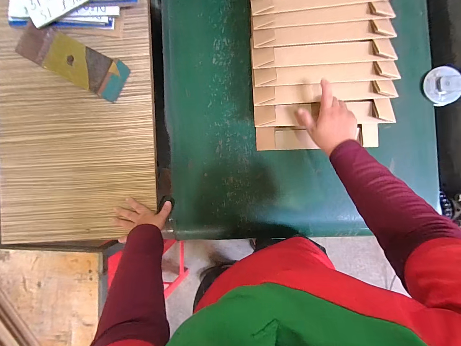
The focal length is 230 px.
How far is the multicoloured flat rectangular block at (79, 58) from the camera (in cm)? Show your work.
Endpoints: (20, 36), (124, 86)
Real size ≈ 28.9 cm
Apparent size = √((124 − 20)² + (86 − 36)²) = 115 px
Depth = focal length × real size ÷ apparent size = 230 × 28.9 ÷ 115 = 57.8 cm
